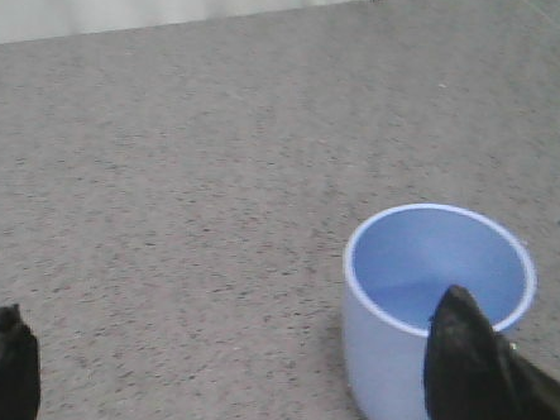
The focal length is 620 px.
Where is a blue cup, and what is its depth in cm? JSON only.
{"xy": [407, 253], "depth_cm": 31.2}
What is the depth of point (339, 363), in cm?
35.7
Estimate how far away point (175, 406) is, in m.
0.342
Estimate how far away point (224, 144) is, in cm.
51.9
